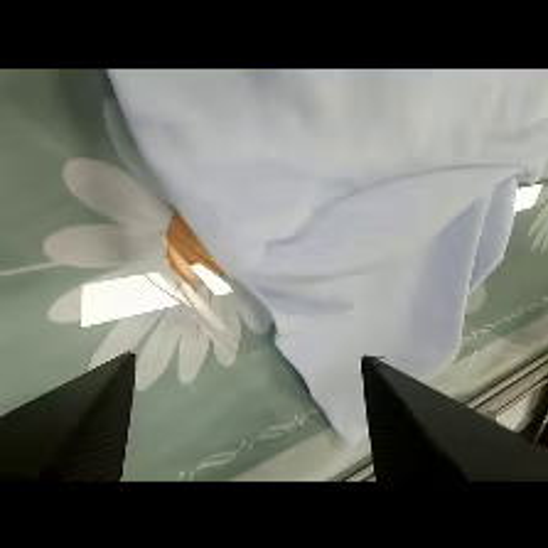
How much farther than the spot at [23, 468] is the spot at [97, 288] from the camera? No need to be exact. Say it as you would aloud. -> one hundred thirteen millimetres
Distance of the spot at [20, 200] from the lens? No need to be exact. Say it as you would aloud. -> one hundred fifty-seven millimetres
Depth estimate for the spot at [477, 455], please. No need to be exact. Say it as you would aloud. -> eighty millimetres
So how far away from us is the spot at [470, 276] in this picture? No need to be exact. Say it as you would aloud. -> three hundred sixty millimetres
